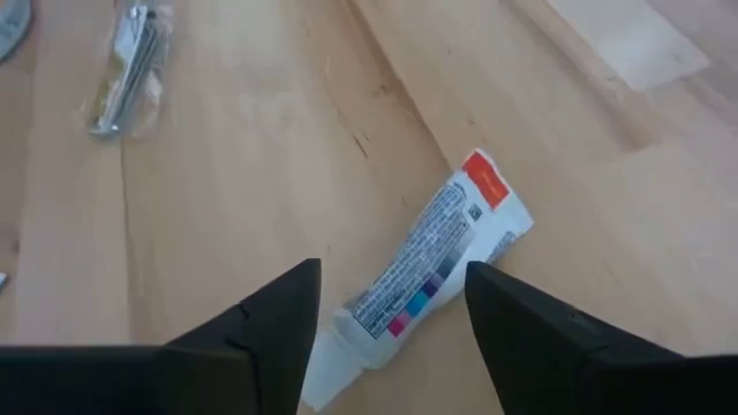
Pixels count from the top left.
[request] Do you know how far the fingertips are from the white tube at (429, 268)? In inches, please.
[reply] 0.5 inches, roughly.
